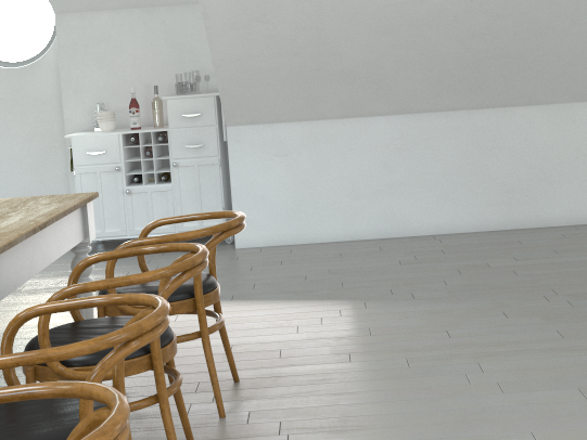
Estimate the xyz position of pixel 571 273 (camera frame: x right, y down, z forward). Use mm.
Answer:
(1607, 309, 5570)

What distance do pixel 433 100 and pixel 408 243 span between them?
41.1 inches

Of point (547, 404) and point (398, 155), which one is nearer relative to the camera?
point (547, 404)

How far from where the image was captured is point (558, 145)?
7.01 m

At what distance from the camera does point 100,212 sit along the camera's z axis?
736 centimetres

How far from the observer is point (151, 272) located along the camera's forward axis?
2868 mm

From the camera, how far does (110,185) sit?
734 centimetres

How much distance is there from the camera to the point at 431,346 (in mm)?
4381

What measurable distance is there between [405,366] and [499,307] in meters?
1.03

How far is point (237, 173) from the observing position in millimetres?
7097

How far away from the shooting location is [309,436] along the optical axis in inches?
136

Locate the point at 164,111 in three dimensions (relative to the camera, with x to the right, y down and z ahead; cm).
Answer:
(-104, -88, 775)

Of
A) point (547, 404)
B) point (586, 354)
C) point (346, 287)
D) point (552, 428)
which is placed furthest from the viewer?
point (346, 287)

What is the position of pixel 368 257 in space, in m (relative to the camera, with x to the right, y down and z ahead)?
(0.50, 0.25, 6.49)

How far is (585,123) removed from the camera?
22.9 ft

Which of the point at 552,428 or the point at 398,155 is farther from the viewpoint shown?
the point at 398,155

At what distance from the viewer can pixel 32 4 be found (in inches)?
1648

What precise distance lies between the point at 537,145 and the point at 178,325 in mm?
3260

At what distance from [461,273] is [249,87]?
1.99m

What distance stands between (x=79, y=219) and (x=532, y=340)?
2064mm

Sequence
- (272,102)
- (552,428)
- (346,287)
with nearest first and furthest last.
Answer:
1. (552,428)
2. (346,287)
3. (272,102)

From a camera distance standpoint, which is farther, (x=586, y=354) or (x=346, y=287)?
(x=346, y=287)

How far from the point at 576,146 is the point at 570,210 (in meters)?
0.48
